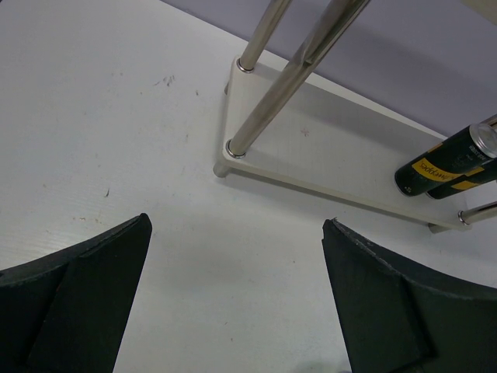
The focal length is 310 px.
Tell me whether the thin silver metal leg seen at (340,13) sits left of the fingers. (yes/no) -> No.
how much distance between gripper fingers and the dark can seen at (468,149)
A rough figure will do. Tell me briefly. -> 409mm, roughly.
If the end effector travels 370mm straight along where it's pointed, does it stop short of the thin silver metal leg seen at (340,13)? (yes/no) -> No.
